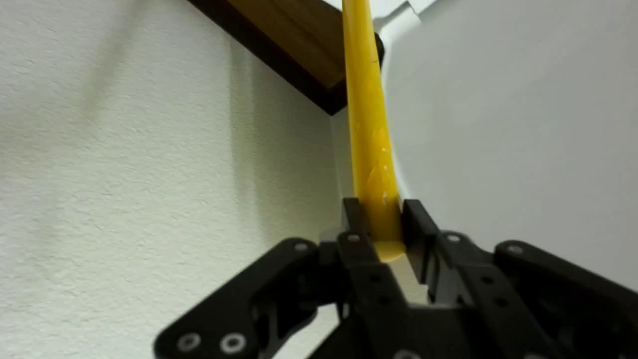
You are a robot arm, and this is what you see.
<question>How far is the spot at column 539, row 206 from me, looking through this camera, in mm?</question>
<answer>337 mm</answer>
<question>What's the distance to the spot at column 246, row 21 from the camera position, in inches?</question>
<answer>36.2 in</answer>
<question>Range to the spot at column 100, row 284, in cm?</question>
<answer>41.4 cm</answer>
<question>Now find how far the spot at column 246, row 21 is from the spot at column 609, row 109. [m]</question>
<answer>0.811 m</answer>
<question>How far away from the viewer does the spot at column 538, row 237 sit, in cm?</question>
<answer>32.9 cm</answer>
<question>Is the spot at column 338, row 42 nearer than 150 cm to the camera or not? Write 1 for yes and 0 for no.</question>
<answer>1</answer>
